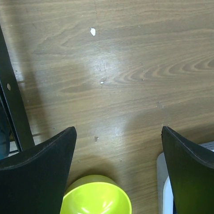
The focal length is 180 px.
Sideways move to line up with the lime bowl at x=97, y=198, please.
I'd say 4.1 cm to the left.
